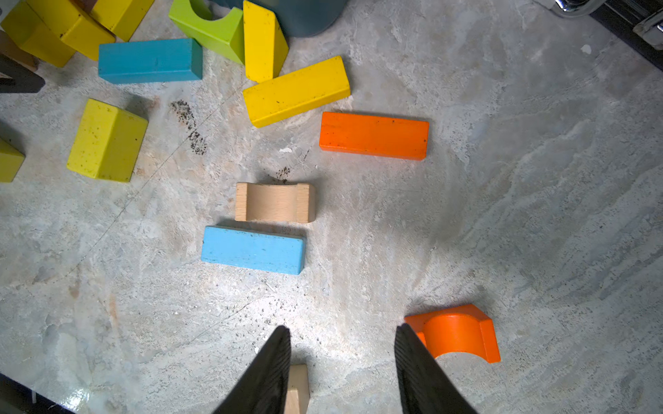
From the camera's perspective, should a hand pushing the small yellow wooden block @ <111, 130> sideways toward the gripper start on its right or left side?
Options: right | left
left
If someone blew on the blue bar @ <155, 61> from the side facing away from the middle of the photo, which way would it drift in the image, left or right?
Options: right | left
right
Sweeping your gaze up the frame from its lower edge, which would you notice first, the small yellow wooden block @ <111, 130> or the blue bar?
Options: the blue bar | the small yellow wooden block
the small yellow wooden block
